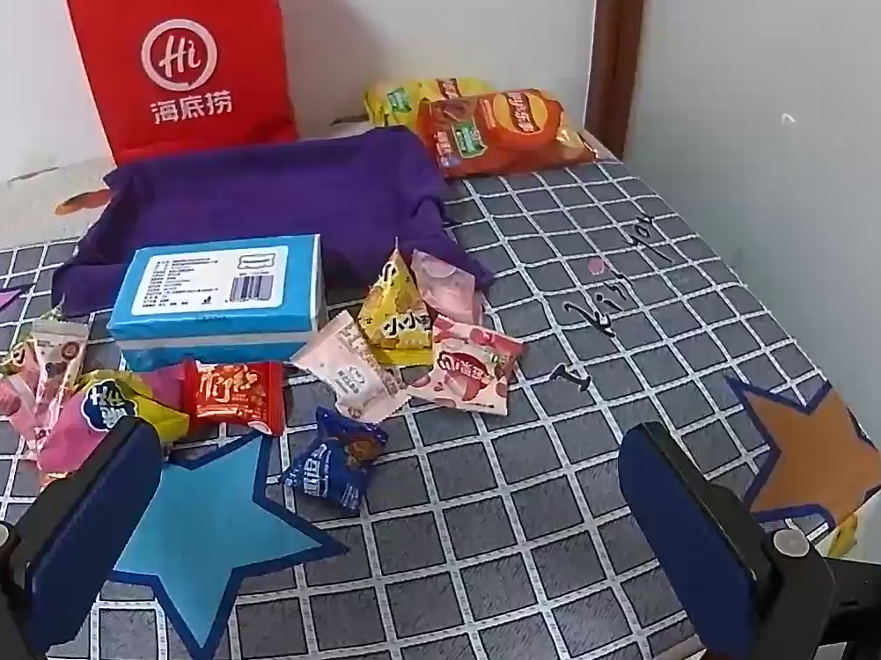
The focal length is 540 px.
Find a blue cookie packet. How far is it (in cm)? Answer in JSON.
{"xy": [332, 469], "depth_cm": 30.2}
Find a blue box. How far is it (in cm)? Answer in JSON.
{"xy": [219, 302], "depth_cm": 36.4}
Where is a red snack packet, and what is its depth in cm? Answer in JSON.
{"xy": [224, 393], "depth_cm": 34.6}
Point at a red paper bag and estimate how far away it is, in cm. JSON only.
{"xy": [180, 40], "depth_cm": 51.0}
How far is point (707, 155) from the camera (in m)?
0.613
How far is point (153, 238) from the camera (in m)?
0.518
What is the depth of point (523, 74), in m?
0.758
